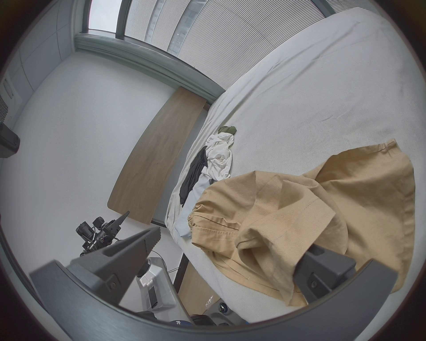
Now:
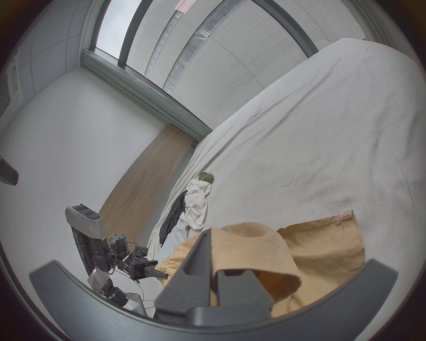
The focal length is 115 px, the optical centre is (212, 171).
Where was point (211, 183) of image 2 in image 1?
[233, 134]
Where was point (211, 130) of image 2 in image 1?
[224, 90]
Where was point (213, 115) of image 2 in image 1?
[225, 76]
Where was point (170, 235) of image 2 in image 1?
[191, 193]
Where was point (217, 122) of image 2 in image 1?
[230, 81]
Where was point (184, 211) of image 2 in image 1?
[206, 165]
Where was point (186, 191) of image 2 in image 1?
[205, 146]
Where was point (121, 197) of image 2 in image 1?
[137, 164]
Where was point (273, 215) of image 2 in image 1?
[316, 149]
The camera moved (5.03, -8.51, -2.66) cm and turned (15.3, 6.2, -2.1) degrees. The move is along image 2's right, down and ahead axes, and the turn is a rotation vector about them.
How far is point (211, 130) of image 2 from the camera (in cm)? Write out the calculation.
In image 1: (224, 90)
Lens distortion: too large to triangulate
Depth ≈ 138.8 cm
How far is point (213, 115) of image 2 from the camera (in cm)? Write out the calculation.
In image 1: (225, 76)
Lens distortion: too large to triangulate
Depth ≈ 131.7 cm
